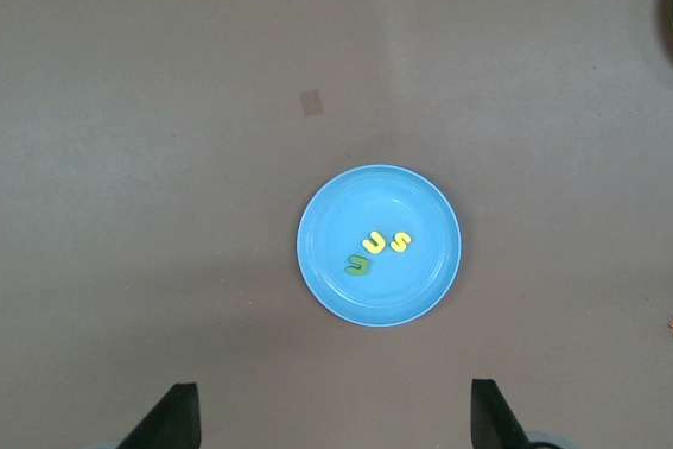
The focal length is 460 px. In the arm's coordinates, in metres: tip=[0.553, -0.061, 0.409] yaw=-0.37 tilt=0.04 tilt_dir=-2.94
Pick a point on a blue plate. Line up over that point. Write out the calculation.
Blue plate: at (388, 286)
Going straight down, the gripper lands at: (369, 231)
Gap right in the image ≈ 0.023 m
Gap up in the image ≈ -0.070 m
Image right, in the arm's axes = (cos(yaw), sin(yaw)) = (cos(-0.37), sin(-0.37)) = (0.932, -0.362)
Image up, in the arm's axes = (-sin(yaw), cos(yaw)) = (0.362, 0.932)
Move = gap right × image right + gap up × image up = 0.023 × (0.932, -0.362) + (-0.070) × (0.362, 0.932) = (-0.004, -0.074) m
Goal = tip + move = (0.553, -0.061) + (-0.004, -0.074) = (0.549, -0.135) m
Distance to move = √((-0.004)² + (-0.074)²) = 0.074 m
Lined up to begin with (within 0.02 m)? 0.074 ≥ 0.02, so no
